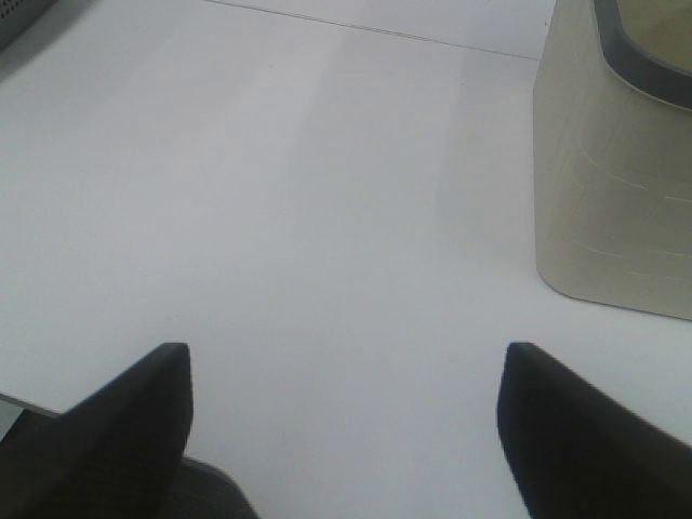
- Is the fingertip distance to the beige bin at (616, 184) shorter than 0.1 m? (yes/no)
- No
